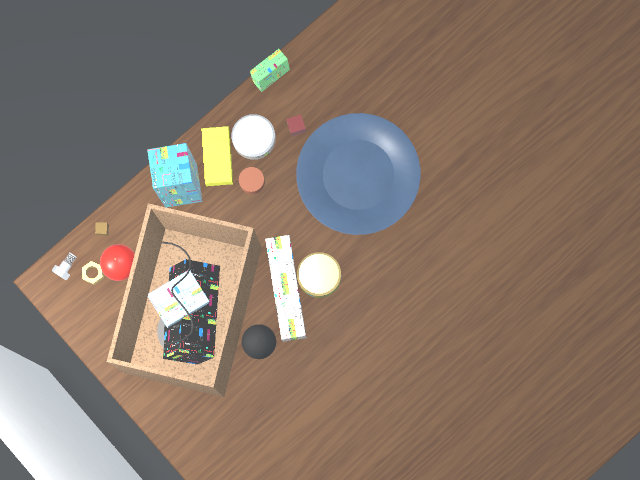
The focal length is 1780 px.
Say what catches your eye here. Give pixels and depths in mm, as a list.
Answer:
- box (285, 288): 3423 mm

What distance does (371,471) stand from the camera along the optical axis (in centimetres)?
339.8

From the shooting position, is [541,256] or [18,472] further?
[18,472]

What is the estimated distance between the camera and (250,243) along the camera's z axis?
3271mm

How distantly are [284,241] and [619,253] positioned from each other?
2.128 feet

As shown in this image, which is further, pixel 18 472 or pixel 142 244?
pixel 18 472

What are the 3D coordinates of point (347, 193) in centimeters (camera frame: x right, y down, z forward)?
(5.4, -9.1, 348.6)

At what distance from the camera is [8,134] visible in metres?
4.51

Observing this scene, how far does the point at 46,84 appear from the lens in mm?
4529

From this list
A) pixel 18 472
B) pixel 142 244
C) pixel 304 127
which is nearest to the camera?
pixel 142 244

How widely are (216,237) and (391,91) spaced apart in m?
0.45

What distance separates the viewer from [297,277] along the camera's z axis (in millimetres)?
3434

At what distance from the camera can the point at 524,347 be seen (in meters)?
3.43

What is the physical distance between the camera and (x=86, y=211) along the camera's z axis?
14.667ft

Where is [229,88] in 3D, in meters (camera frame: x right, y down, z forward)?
(-0.229, -0.383, 4.510)

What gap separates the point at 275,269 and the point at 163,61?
1.25m

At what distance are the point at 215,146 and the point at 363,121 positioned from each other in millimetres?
294

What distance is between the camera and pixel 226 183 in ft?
11.45
